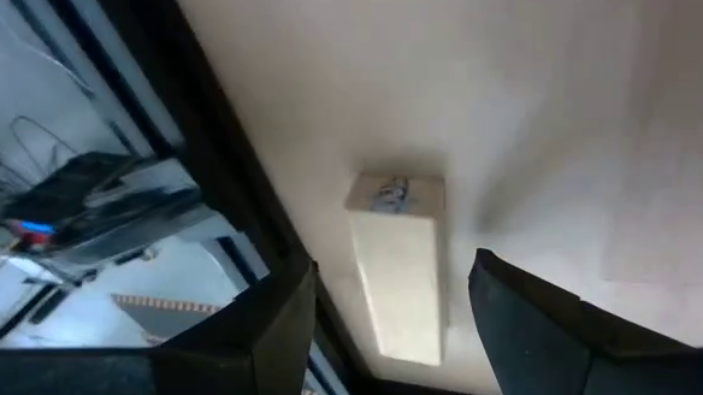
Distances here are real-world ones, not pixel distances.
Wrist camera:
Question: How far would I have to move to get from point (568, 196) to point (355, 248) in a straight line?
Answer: Approximately 2.2 inches.

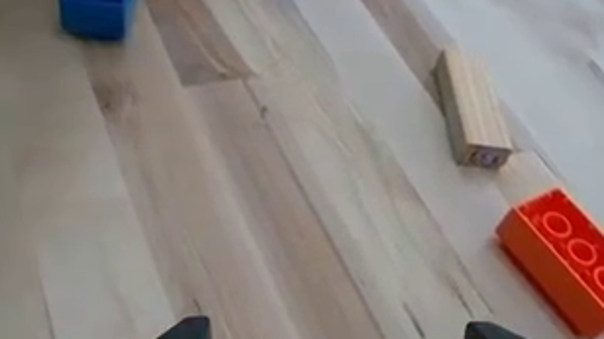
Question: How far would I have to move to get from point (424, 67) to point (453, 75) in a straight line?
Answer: Approximately 1.1 inches.

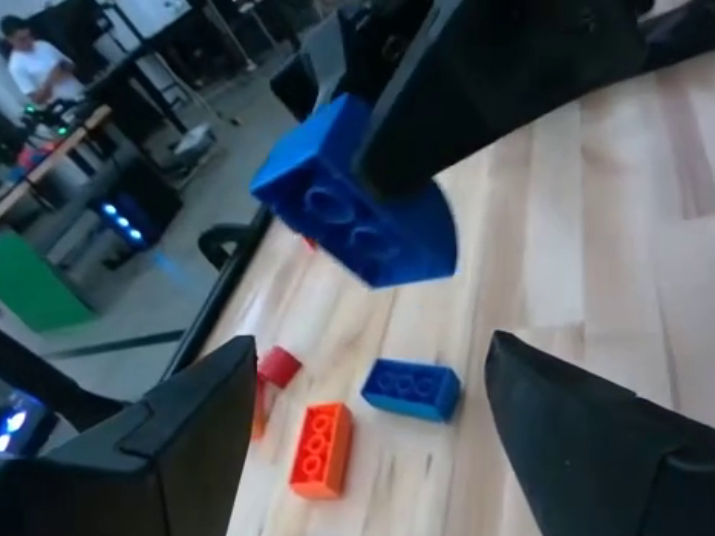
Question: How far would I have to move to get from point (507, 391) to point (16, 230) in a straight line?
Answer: Approximately 144.9 inches.

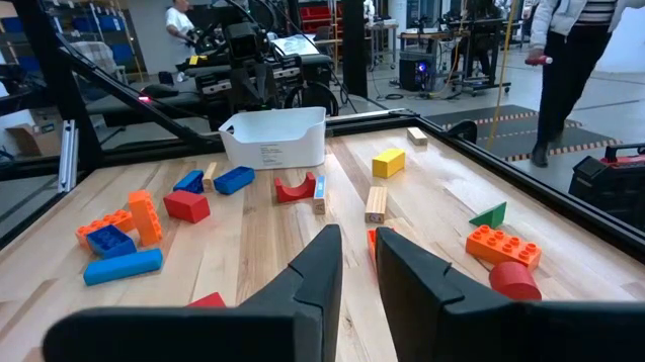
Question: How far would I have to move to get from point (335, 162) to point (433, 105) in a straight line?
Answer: Approximately 158.3 inches.

